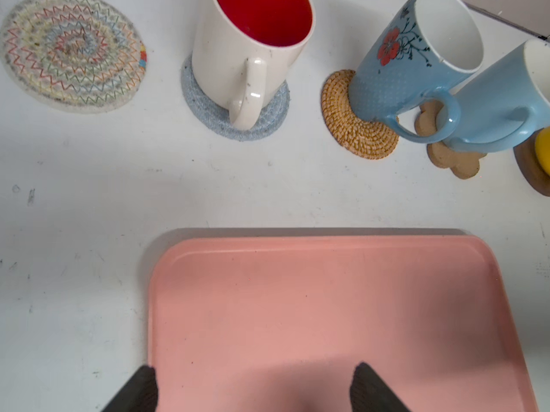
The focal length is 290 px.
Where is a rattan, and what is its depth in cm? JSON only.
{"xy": [355, 129], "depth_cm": 32.5}
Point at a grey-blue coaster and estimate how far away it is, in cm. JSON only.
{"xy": [199, 107], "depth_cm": 26.1}
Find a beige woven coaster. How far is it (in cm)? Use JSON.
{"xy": [72, 51], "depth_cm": 23.4}
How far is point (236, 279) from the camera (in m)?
0.237
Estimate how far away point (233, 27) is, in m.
0.192
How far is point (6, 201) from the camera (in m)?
0.198
